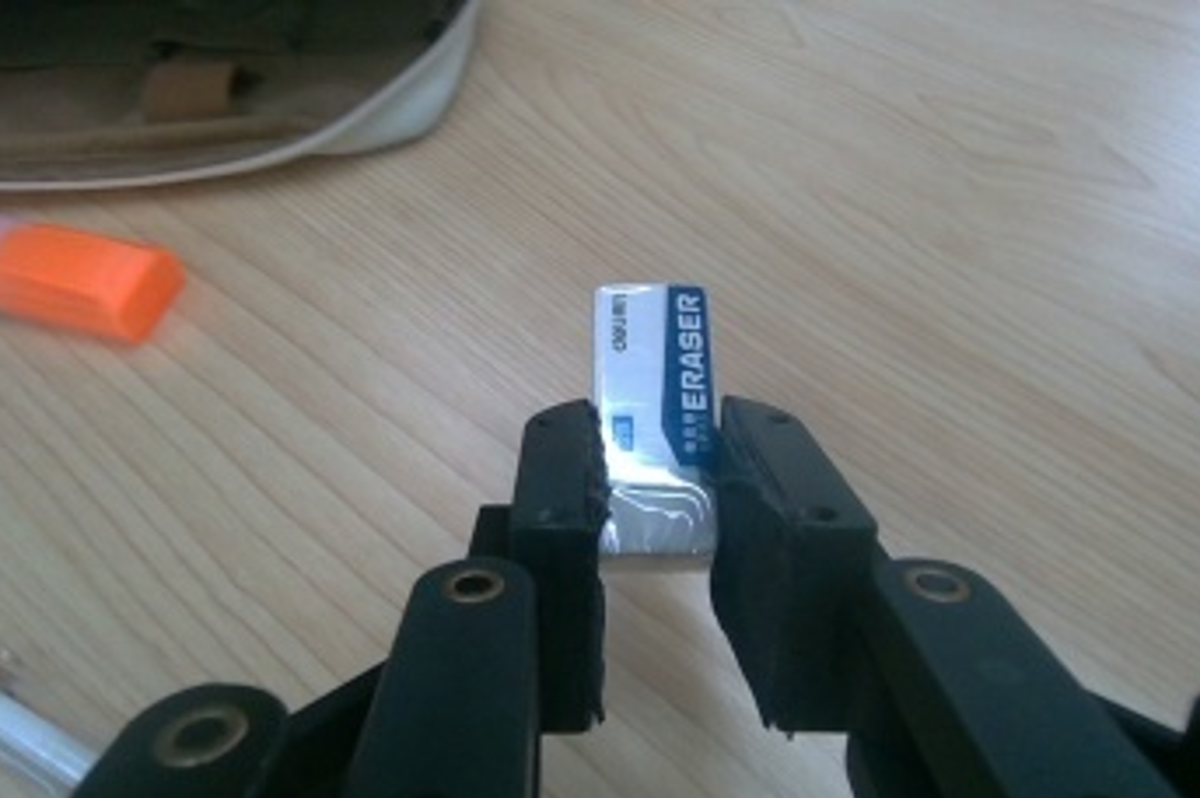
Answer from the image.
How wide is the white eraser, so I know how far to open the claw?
14 mm
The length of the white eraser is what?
35 mm
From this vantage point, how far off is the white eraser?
95 mm
